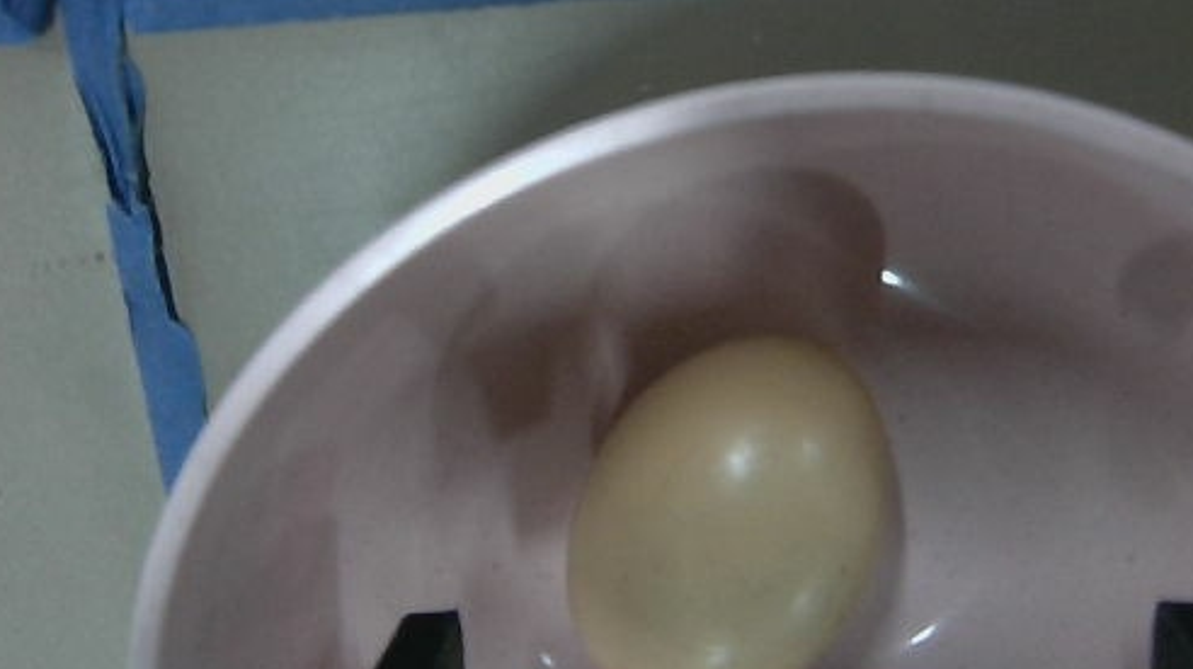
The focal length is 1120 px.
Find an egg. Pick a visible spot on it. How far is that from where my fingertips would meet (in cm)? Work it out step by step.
Where the fingertips would meet: at (799, 637), depth ~ 16.0 cm
Egg: at (738, 519), depth ~ 14.7 cm
Ahead = object depth - fingertip depth = 14.7 - 16.0 = -1.3 cm
Right of the fingertips ~ -0.9 cm
Down from the fingertips ~ -2.0 cm
Total distance = sqrt(ahead**2 + right**2 + down**2) = sqrt((-1.3)**2 + (-0.9)**2 + (-2.0)**2) = 2.5 cm
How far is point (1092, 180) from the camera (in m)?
0.114
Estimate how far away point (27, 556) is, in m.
0.189
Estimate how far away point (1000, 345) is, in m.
0.171
